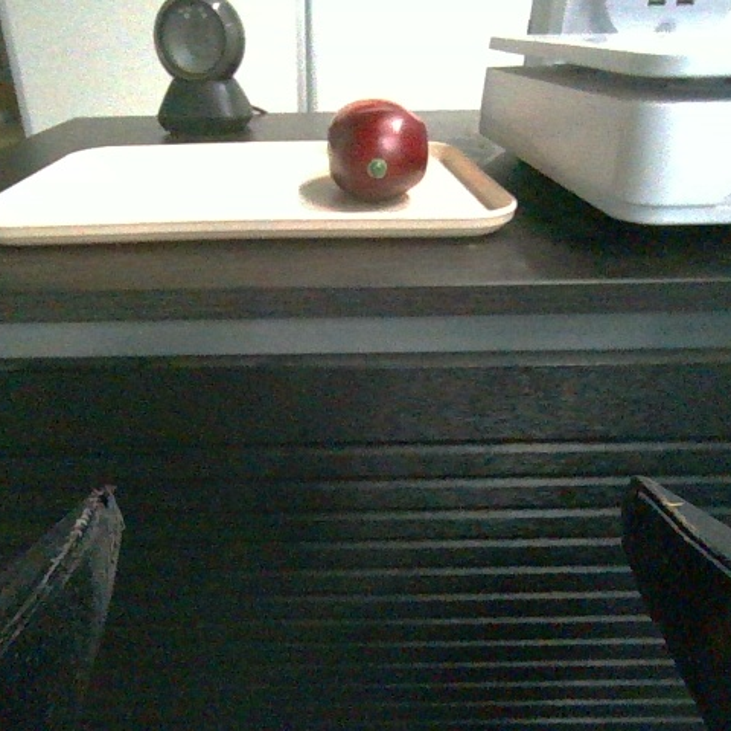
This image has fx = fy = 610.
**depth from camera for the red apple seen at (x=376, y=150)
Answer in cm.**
I'd say 34.9 cm.

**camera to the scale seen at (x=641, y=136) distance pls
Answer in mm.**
Roughly 276 mm from the viewpoint.

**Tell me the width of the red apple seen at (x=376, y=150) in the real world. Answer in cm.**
I'd estimate 5.9 cm.

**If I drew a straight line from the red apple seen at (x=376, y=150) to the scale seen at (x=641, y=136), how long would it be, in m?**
approx 0.136 m

